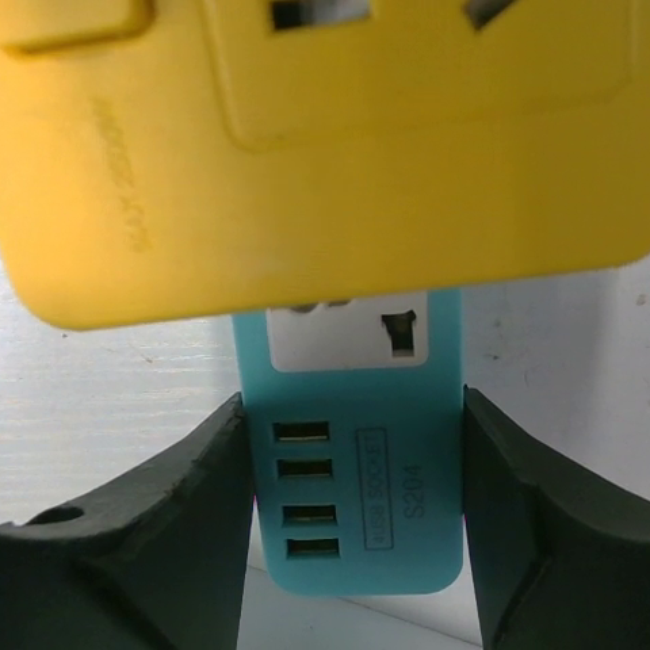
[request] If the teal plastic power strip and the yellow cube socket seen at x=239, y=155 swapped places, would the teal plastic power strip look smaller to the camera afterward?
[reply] no
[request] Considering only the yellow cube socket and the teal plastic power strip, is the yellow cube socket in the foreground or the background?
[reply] the foreground
